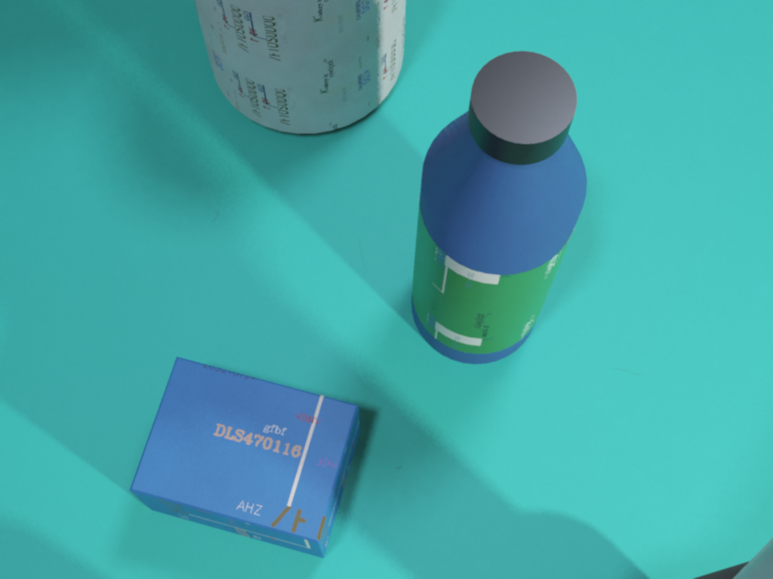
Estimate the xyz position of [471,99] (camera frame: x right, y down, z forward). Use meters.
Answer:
(0.024, -0.054, 0.318)

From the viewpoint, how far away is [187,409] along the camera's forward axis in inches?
16.47

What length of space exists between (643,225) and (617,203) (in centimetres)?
1.5

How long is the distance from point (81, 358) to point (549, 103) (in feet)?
0.804

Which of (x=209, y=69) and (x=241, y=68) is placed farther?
(x=209, y=69)

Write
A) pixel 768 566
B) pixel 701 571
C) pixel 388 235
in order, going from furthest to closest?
pixel 388 235 > pixel 701 571 > pixel 768 566

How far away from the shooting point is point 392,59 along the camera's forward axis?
19.21 inches

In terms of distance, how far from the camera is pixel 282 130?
0.501 metres

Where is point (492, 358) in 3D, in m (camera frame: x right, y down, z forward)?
(0.044, 0.029, 0.467)

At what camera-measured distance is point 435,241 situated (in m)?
0.377

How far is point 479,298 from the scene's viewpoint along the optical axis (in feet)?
1.303

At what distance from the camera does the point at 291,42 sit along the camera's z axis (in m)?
0.434

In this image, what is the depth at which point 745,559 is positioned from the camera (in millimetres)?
445

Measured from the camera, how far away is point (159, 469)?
0.410 meters

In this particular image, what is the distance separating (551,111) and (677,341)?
190 millimetres

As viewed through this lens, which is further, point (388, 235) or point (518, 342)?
point (388, 235)

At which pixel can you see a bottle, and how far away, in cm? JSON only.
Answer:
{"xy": [497, 209], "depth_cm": 34.5}

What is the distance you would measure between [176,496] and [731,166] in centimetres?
28.1
